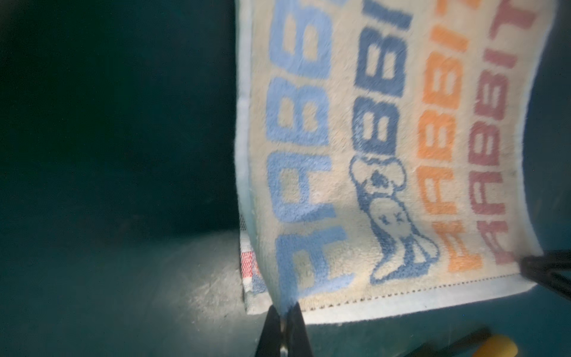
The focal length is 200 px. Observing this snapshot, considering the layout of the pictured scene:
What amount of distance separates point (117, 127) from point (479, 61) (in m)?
0.256

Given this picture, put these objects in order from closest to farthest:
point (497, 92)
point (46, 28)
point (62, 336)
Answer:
1. point (46, 28)
2. point (62, 336)
3. point (497, 92)

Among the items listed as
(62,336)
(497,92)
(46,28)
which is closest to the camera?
(46,28)

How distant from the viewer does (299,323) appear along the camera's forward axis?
0.078m

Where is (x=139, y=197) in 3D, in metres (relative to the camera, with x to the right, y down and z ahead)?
(-0.079, 0.006, 0.110)

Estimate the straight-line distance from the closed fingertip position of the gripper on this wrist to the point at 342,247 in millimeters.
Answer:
49

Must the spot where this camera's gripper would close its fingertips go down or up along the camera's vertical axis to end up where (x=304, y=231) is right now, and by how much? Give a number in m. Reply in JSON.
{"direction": "up", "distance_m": 0.025}

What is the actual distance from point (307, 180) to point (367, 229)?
0.052m

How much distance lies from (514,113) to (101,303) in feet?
1.142

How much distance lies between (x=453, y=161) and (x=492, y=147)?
52 mm

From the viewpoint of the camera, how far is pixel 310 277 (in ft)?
0.358

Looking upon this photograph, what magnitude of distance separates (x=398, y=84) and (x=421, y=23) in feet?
0.130

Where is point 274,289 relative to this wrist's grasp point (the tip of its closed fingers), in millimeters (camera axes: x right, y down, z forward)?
(-3, -3, 4)

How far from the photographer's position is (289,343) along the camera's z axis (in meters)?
0.075

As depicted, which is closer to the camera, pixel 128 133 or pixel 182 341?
pixel 128 133

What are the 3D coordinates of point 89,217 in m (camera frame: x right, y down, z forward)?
(-0.101, 0.015, 0.104)

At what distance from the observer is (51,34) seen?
8.8 cm

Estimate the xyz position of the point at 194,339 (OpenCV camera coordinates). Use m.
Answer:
(-0.060, 0.097, 0.135)

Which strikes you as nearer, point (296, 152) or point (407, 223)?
point (296, 152)

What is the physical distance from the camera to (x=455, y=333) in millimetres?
240

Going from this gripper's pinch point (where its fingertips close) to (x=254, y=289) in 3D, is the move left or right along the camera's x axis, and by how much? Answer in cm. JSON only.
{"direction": "left", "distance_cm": 1.9}

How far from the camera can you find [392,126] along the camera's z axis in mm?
144

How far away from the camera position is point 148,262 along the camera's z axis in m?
0.117

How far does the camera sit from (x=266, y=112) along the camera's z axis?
0.379ft

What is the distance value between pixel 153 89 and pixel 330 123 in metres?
0.101

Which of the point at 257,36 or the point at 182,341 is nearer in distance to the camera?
the point at 257,36

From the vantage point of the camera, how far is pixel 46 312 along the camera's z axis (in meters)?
0.105
